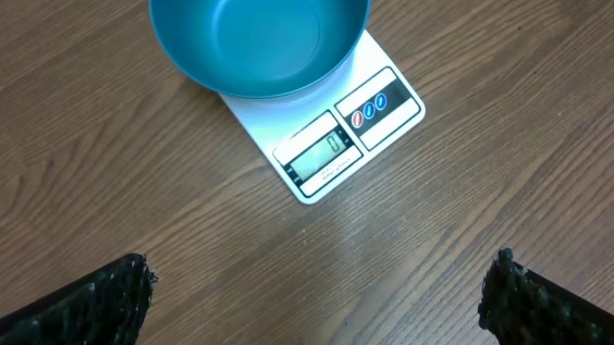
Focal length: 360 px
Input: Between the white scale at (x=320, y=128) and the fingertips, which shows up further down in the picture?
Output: The fingertips.
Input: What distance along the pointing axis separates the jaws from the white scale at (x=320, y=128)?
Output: 9.5 inches forward.
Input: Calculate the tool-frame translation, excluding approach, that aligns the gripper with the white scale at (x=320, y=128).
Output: 0.1 inches left and 2.3 inches down.
